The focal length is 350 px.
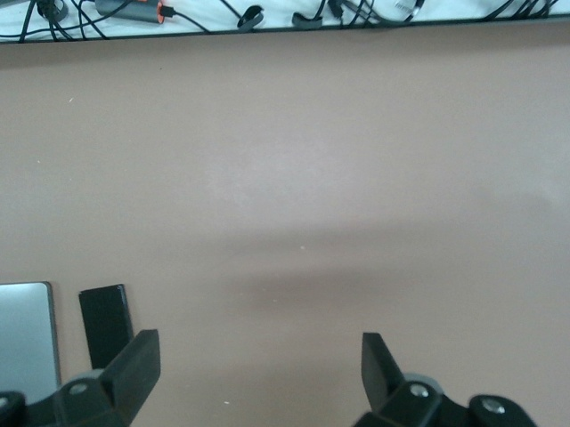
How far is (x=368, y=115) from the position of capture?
0.544 metres

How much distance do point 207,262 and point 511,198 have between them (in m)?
0.498

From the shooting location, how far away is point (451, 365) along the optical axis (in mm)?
558

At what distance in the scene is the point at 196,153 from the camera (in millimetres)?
547

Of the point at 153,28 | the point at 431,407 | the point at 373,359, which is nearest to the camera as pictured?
the point at 431,407

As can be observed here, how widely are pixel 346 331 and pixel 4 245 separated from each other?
22.40 inches

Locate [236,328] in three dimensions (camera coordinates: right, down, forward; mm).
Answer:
(-82, 184, 557)

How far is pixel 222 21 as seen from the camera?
53.2 centimetres

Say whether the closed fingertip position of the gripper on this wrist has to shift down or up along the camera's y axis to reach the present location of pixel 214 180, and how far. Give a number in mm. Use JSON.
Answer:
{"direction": "up", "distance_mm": 115}

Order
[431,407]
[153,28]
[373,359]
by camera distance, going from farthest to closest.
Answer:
[153,28] → [373,359] → [431,407]

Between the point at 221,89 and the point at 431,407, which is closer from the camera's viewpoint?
the point at 431,407

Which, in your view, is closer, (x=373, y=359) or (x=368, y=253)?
(x=373, y=359)

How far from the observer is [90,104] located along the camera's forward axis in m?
0.544

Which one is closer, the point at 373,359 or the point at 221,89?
the point at 373,359

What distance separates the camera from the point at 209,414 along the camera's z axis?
562mm

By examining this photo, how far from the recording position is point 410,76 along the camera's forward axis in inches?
21.32

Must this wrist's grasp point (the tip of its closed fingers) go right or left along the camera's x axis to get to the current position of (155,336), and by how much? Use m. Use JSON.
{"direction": "left", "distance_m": 0.046}

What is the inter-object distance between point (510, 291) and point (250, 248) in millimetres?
427

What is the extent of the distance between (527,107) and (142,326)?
713 millimetres

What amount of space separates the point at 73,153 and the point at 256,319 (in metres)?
0.397

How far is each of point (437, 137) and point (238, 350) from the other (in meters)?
0.470

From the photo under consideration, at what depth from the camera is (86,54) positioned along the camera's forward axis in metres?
0.541

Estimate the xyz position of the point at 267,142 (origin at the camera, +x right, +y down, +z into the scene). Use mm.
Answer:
(-31, -114, 546)

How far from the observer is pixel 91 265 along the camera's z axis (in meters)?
0.554

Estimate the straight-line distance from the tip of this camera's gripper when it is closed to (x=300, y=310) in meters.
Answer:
0.404

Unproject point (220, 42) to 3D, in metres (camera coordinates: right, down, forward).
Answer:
(-0.105, -0.272, 0.540)

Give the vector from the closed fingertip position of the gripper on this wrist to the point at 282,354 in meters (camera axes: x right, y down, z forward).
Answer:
(0.003, 0.167, 0.394)
